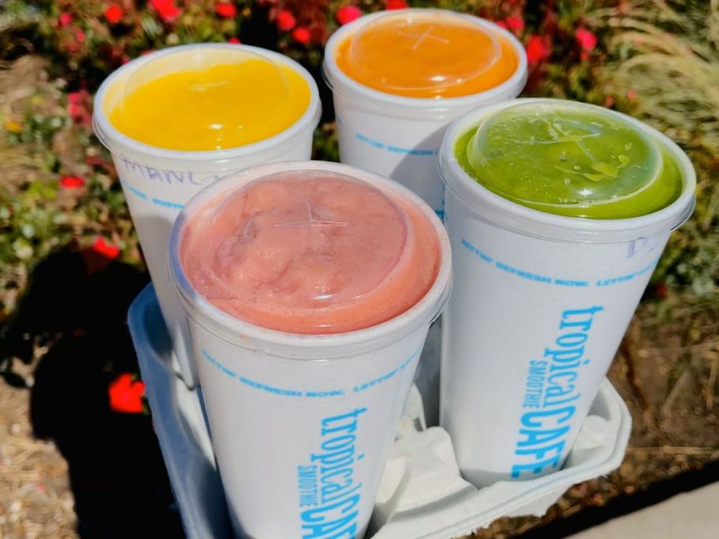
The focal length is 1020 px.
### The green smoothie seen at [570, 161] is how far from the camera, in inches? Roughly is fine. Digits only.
15

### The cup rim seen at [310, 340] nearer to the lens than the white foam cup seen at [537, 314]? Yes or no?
yes

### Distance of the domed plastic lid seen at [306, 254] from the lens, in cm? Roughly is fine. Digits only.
35

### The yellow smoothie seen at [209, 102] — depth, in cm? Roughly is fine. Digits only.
43

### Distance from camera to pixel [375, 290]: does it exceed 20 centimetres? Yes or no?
yes

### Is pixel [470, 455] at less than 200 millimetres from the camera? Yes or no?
no

